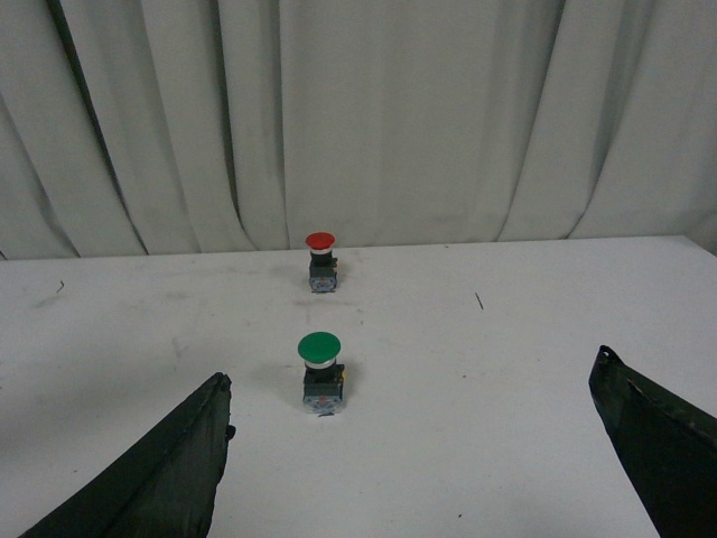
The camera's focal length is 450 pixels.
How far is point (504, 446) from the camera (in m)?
0.390
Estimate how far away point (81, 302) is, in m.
0.597
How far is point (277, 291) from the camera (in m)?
0.608
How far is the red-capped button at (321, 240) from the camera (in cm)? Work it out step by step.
Physical size ≈ 3.6 cm
Endpoints: (306, 240), (334, 240)
Size in pixels = 334 − 306 = 28 px
Depth = focal length × physical size / size in pixels = 450 × 3.6 / 28 = 57.9 cm
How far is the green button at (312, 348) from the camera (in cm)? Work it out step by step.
Physical size ≈ 3.6 cm
Endpoints: (298, 348), (340, 348)
Size in pixels = 340 − 298 = 42 px
Depth = focal length × physical size / size in pixels = 450 × 3.6 / 42 = 38.6 cm
